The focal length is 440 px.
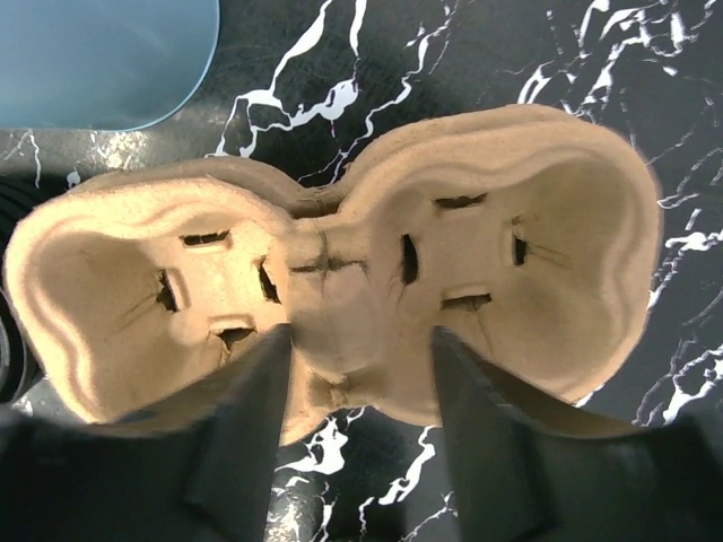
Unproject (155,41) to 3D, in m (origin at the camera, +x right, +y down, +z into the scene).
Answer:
(-0.071, -0.079, 0.148)

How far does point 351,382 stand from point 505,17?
0.557 feet

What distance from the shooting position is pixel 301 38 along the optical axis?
193 mm

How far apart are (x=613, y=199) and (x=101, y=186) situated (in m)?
0.16

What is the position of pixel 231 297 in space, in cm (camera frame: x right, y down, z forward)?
(-5.7, 0.9, 18.6)

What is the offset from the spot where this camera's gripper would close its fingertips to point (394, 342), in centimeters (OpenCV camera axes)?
(1.3, 0.6, 1.7)

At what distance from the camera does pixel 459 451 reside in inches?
3.94

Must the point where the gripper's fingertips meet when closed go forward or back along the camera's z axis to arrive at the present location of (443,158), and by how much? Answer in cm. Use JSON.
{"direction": "back", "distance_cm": 2.5}

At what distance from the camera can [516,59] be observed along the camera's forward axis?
19.8cm

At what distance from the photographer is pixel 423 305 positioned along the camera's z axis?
0.18 meters

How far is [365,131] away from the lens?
0.675 ft

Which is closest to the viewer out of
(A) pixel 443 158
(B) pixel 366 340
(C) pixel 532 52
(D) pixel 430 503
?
(A) pixel 443 158

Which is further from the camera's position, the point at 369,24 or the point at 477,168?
the point at 369,24

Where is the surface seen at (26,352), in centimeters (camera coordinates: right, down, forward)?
(-12.3, 2.8, 15.8)

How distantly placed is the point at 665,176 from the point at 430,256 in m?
0.14

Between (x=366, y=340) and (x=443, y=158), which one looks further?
(x=366, y=340)

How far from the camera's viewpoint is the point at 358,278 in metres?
0.14

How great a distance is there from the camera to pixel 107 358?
0.16 metres

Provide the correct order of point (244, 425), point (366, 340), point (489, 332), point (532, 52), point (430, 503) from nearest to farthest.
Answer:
point (244, 425)
point (366, 340)
point (489, 332)
point (532, 52)
point (430, 503)

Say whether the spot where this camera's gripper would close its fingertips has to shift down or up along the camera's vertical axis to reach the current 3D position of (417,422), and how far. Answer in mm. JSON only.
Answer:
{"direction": "down", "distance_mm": 35}

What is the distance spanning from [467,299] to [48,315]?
0.15 m

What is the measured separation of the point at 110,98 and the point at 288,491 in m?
0.23

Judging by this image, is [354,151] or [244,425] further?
[354,151]

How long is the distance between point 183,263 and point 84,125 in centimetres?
6.5

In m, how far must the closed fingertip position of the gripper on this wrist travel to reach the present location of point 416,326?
0.04

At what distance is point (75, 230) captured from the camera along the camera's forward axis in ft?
0.45

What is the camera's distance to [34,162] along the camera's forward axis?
0.673 feet
